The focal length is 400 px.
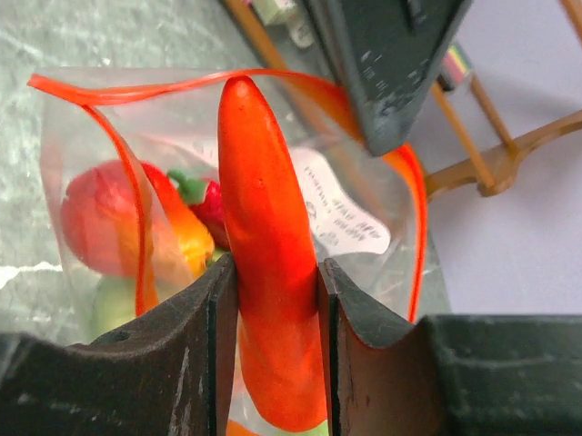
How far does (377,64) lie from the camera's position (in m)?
0.111

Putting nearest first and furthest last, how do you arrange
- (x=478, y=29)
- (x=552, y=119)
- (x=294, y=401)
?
(x=294, y=401) < (x=552, y=119) < (x=478, y=29)

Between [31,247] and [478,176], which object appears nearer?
[31,247]

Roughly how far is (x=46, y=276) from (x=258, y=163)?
241 mm

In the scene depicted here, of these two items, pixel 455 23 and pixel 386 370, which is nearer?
pixel 386 370

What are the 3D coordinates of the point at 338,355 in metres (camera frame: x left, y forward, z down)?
(-0.011, 0.087, 0.030)

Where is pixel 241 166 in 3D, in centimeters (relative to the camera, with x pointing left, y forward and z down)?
(1.5, 11.7, -1.5)

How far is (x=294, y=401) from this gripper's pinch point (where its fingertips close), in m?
0.053

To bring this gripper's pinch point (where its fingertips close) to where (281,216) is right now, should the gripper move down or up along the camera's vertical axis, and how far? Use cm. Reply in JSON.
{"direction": "up", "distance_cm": 1.8}

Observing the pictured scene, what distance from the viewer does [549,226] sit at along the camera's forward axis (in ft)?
1.722

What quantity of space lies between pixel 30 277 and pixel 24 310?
0.023 metres

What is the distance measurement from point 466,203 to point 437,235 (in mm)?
70

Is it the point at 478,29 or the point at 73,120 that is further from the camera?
the point at 478,29

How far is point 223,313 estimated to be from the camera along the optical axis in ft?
0.354

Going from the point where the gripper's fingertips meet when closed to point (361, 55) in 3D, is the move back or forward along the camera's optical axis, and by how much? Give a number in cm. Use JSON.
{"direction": "back", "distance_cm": 4.0}

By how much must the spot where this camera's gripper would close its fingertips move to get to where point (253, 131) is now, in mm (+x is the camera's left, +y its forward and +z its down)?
(7, -36, -43)

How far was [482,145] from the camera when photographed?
56.2 cm

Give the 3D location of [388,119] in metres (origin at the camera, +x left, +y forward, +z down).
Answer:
(-0.030, 0.120, -0.030)

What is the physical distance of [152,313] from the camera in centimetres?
8.9

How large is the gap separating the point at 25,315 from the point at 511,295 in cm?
57.7

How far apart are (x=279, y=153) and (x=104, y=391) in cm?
8.3

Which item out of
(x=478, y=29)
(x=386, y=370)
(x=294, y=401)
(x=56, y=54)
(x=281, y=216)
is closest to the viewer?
(x=386, y=370)

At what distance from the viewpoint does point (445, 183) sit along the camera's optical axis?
568 mm

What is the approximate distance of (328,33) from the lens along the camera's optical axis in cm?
10.5

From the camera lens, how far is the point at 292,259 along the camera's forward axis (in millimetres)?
129

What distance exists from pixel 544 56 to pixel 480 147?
14.2 centimetres

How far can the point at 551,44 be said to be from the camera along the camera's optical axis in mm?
522
